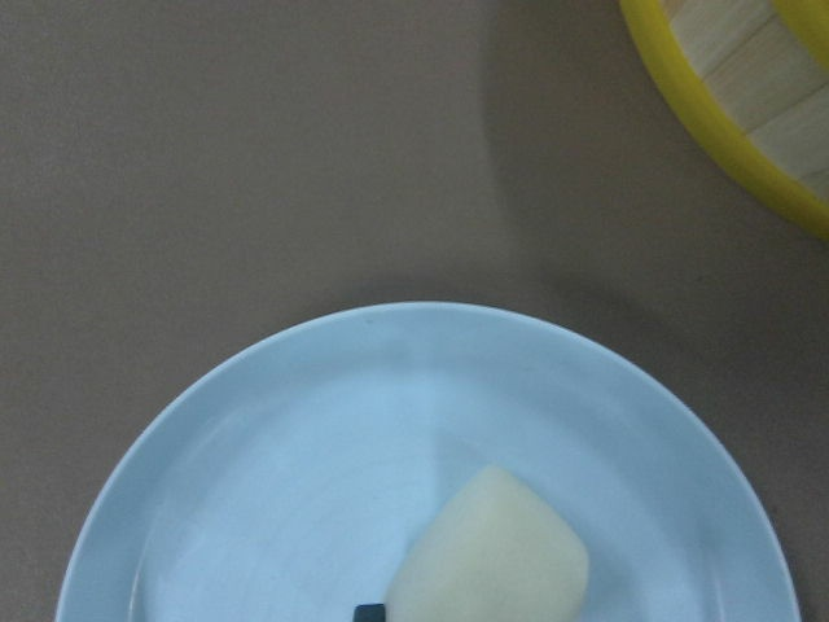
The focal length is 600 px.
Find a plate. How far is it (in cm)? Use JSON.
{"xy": [275, 498], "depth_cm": 16.5}
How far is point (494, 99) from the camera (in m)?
0.176
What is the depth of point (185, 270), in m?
0.172
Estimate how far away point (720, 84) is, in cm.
15.4
